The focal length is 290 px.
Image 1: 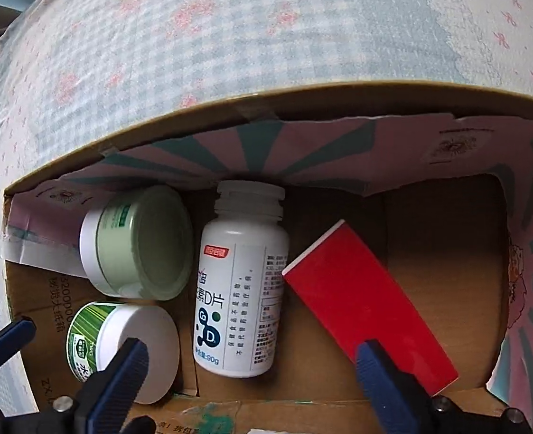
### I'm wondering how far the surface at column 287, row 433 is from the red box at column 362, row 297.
around 9 cm

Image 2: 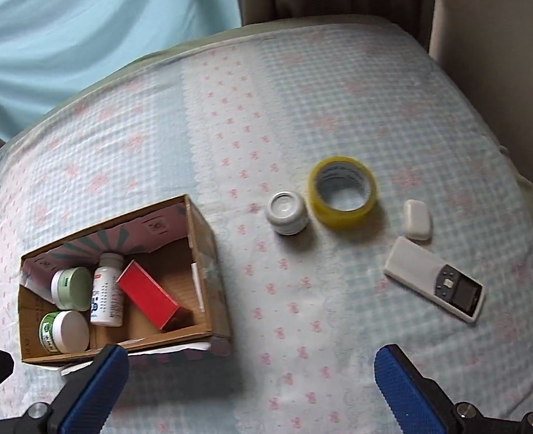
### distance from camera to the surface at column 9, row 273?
around 44 cm

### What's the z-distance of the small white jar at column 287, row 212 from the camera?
around 37 cm

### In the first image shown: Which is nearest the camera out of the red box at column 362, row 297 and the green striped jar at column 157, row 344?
the red box

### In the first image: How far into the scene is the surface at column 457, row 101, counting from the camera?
around 7 cm

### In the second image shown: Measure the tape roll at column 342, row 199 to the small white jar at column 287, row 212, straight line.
around 10 cm

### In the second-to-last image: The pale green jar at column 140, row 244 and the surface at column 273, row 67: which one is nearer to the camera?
the pale green jar at column 140, row 244

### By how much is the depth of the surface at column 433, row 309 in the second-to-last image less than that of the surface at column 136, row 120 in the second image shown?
41 cm

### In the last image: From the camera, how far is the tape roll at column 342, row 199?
around 42 cm

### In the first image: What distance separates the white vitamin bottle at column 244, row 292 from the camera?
around 14 cm

